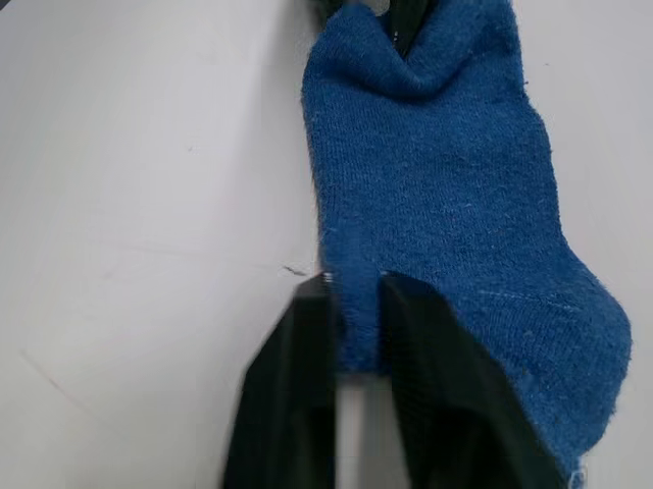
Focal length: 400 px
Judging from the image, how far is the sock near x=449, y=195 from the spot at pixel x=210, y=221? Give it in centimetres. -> 6.7 centimetres.
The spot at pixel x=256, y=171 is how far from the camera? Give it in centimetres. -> 10.7 centimetres.
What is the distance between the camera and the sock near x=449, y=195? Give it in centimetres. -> 11.5 centimetres.
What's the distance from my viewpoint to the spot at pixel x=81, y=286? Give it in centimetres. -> 8.9 centimetres.
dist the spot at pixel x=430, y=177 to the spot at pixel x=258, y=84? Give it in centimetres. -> 5.8 centimetres.
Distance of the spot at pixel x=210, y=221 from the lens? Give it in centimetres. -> 10.1 centimetres.
